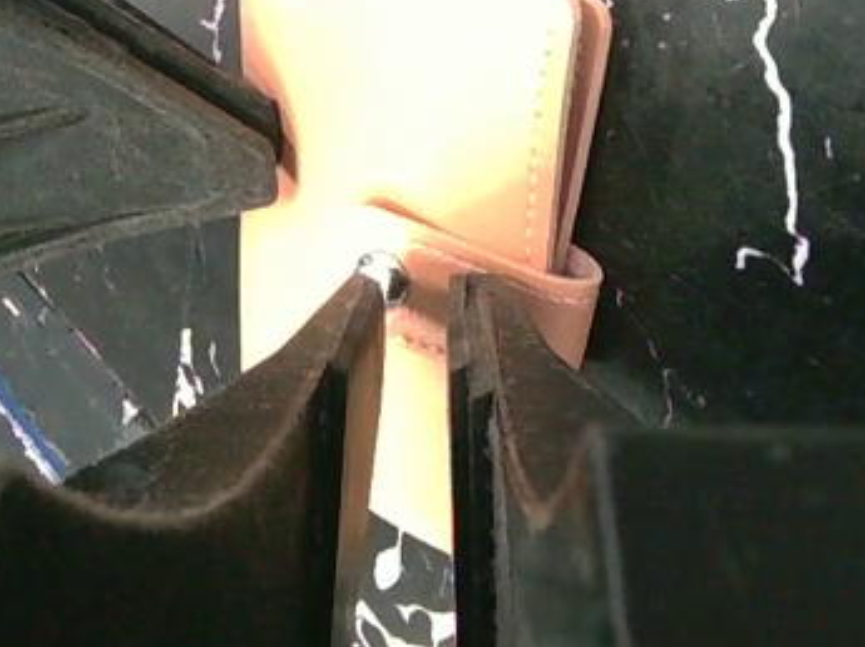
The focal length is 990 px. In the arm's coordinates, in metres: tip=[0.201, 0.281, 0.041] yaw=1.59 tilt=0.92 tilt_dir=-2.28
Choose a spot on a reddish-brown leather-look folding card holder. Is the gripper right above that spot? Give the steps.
Reddish-brown leather-look folding card holder: pixel (435, 78)
Spot straight below the gripper: (449, 274)
Gap right in the image ≈ -0.007 m
Gap up in the image ≈ 0.029 m
Image right, in the arm's axes = (cos(yaw), sin(yaw)) = (cos(1.59), sin(1.59)) = (-0.019, 1.000)
Image up, in the arm's axes = (-sin(yaw), cos(yaw)) = (-1.000, -0.019)
Move = gap right * image right + gap up * image up = -0.007 * (-0.019, 1.000) + 0.029 * (-1.000, -0.019) = (-0.029, -0.008) m
Goal = tip + move = (0.201, 0.281) + (-0.029, -0.008) = (0.172, 0.273) m
Length of the move = sqrt((-0.029)^2 + (-0.008)^2) = 0.030 m
Lined up (within 0.02 m)? 0.030 >= 0.02, so no
